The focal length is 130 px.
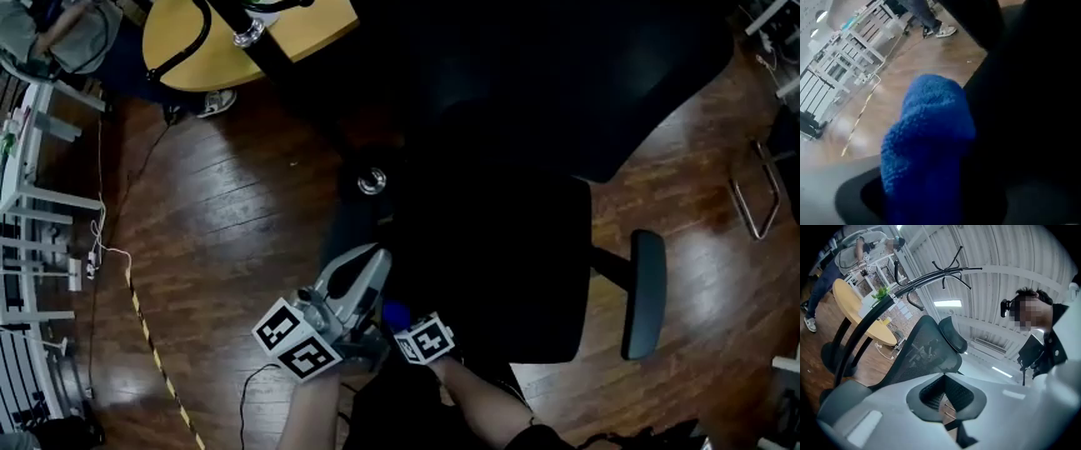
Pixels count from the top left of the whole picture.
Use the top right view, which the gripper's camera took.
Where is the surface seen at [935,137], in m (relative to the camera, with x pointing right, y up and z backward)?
(-0.002, -0.013, -0.071)

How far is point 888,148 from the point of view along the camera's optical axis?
0.228 ft

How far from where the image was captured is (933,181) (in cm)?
7.2

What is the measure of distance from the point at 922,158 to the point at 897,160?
13 millimetres

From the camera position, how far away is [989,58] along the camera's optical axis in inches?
5.79

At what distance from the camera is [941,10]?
5.486ft

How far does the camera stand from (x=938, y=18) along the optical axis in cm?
157.2

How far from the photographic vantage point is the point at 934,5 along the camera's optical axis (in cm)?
194.3

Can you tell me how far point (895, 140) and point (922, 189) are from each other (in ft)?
0.098

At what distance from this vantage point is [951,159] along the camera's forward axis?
0.254 ft

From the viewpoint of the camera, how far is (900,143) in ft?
0.223

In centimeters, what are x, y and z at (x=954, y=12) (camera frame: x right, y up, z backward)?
(2.2, 13.7, -15.4)

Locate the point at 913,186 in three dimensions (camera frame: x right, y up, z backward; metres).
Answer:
(-0.014, -0.040, -0.069)

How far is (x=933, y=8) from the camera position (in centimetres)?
187.3

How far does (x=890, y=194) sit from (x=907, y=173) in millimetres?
17
